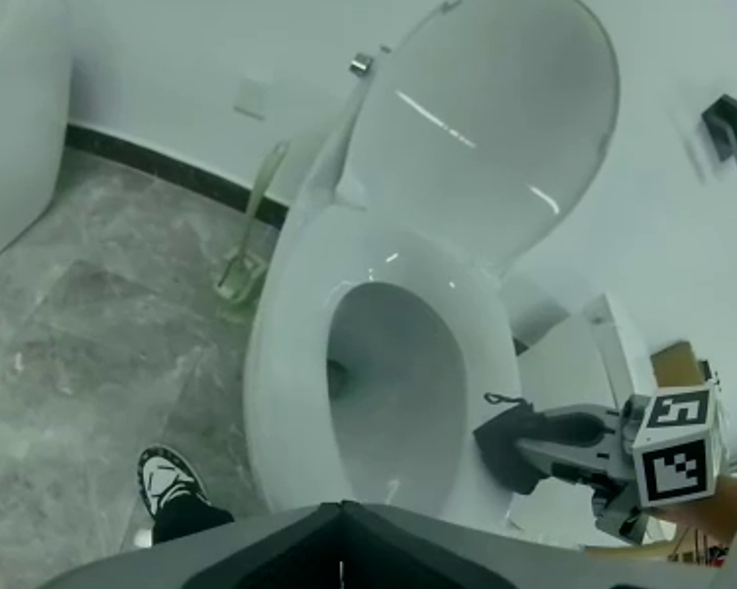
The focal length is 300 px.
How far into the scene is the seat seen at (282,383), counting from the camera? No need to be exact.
about 22 cm

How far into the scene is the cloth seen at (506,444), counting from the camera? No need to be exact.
about 28 cm

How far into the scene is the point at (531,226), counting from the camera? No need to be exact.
about 47 cm

